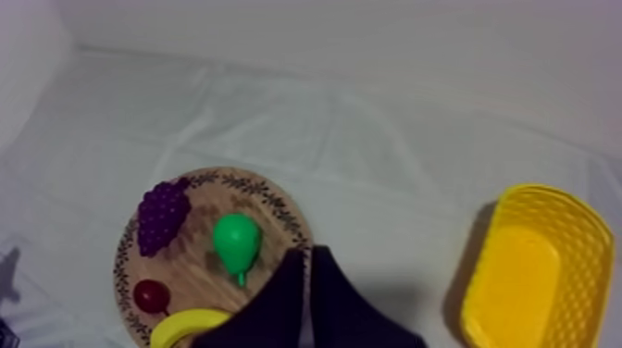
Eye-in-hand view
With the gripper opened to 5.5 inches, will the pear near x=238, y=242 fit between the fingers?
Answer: Yes.
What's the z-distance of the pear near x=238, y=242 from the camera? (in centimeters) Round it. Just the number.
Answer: 43
